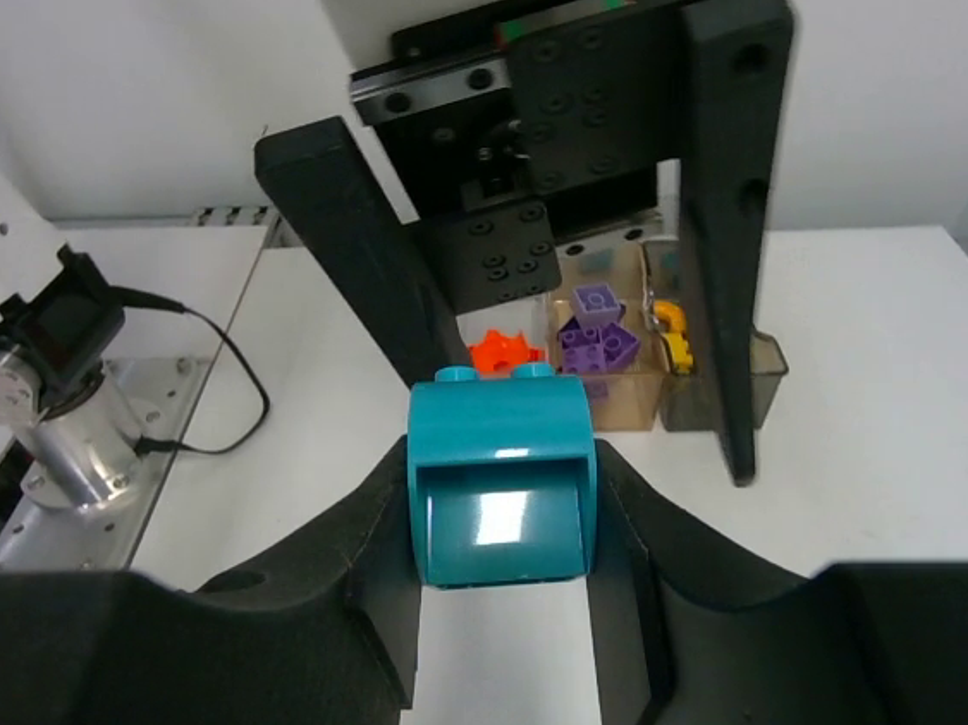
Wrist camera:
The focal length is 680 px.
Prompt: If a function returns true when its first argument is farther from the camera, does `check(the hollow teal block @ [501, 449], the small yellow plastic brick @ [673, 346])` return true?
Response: no

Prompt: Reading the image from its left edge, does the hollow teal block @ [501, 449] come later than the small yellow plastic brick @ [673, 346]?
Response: no

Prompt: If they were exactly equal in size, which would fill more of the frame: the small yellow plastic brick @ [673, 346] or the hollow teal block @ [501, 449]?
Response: the hollow teal block

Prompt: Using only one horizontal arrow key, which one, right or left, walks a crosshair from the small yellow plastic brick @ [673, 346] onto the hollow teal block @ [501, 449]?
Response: left

